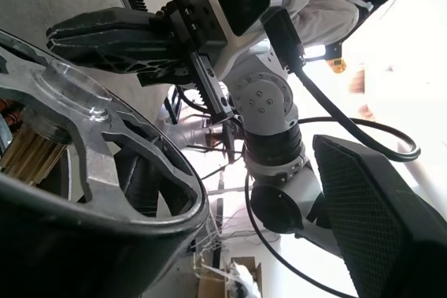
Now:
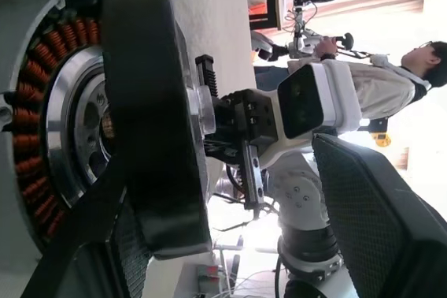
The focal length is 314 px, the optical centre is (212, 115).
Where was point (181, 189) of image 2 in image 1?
moved
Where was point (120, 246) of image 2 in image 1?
on the gripper
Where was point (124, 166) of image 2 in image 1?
on the gripper
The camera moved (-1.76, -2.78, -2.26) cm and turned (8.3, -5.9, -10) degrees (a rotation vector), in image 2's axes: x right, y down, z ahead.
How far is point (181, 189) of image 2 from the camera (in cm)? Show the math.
In image 1: it moved, so can't triangulate
Estimated depth ≈ 6.9 cm
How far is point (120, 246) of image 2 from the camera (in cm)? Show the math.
In image 1: it moves with the camera, so can't triangulate
Estimated depth ≈ 6.2 cm
